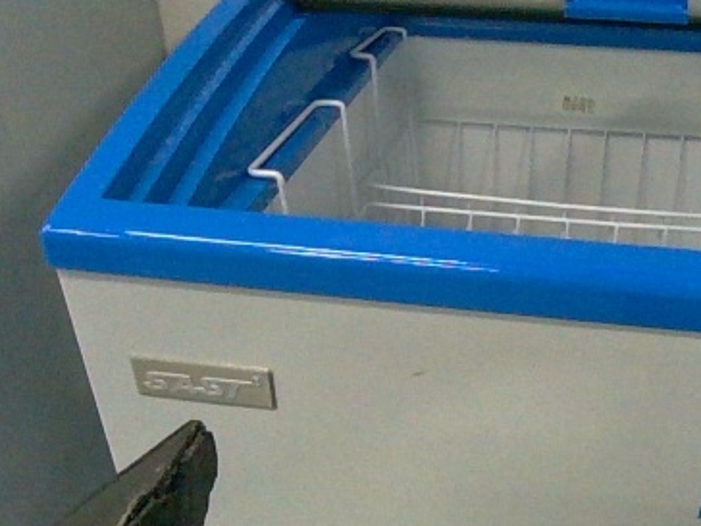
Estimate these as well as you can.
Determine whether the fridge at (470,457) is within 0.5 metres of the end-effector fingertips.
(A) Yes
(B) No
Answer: (A)
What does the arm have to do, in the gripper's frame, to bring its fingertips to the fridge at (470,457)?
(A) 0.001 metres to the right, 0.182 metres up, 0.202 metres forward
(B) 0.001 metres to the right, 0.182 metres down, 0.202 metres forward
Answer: (B)
